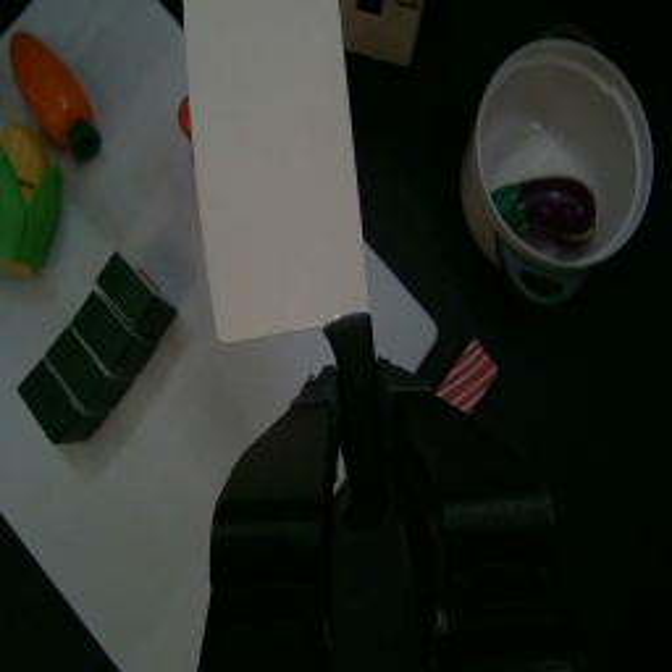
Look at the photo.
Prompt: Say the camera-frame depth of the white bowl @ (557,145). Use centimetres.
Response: 32 cm or so.

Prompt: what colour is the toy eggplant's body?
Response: it's dark purple.

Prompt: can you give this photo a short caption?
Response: robot gripper holding a cleaver over toy food

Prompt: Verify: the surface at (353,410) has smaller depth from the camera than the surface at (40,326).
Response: Yes

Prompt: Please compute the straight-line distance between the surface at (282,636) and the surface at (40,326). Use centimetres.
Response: About 31 cm.

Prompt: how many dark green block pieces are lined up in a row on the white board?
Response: there are four of them.

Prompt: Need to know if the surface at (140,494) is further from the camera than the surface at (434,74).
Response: No

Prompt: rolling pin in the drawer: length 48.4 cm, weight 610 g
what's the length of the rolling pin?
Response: 48.4 cm

